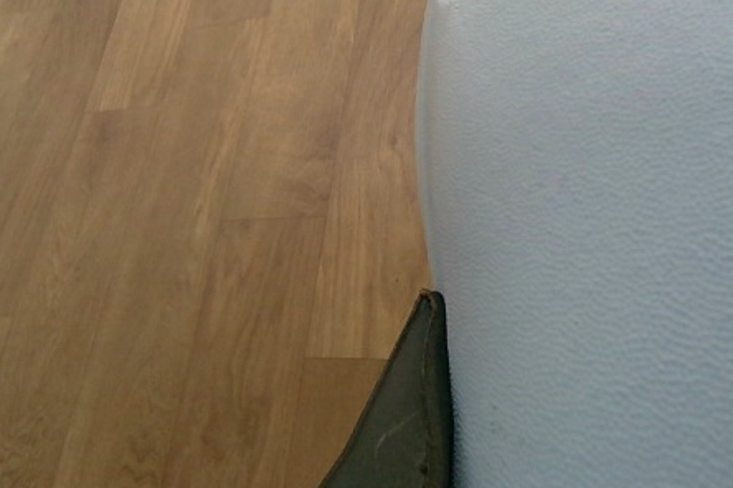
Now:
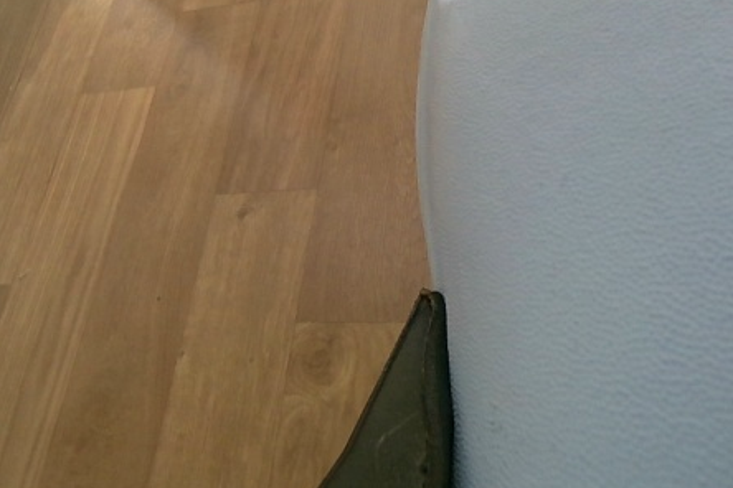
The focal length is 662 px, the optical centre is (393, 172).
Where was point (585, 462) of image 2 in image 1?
on the gripper
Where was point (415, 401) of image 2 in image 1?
on the gripper
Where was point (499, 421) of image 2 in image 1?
on the gripper
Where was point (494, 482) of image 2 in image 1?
on the gripper
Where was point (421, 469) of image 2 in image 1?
on the gripper
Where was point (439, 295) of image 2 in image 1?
on the gripper
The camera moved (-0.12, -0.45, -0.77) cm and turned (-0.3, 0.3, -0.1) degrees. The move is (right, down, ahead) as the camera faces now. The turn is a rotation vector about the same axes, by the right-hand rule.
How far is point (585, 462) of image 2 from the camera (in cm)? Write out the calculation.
In image 1: it moves with the camera, so can't triangulate
Depth ≈ 6.3 cm
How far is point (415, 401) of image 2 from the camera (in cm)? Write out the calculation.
In image 1: it moves with the camera, so can't triangulate
Depth ≈ 7.1 cm
